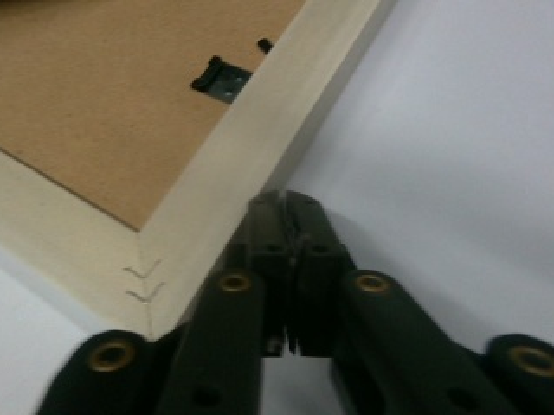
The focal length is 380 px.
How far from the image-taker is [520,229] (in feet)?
0.378

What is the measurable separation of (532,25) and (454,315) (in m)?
0.114

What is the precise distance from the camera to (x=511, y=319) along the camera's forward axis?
0.345 ft

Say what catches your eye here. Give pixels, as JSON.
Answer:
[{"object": "small black hanger clip", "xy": [220, 78]}]

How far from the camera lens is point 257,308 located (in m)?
0.064

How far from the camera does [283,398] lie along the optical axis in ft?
0.324

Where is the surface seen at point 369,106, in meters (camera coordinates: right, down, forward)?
(0.032, -0.035, 0.134)

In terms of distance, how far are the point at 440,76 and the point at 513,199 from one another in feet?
0.165

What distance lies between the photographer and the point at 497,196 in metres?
0.120

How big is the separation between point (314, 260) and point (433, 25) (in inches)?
4.80

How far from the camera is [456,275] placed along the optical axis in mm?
110

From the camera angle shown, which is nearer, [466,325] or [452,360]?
[452,360]

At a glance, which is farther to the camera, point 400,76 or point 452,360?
point 400,76

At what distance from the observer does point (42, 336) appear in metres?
0.108

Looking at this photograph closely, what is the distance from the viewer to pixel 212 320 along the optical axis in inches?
2.36

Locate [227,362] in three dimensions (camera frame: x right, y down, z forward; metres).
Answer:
(-0.007, 0.022, 0.052)

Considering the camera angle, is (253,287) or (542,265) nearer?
(253,287)
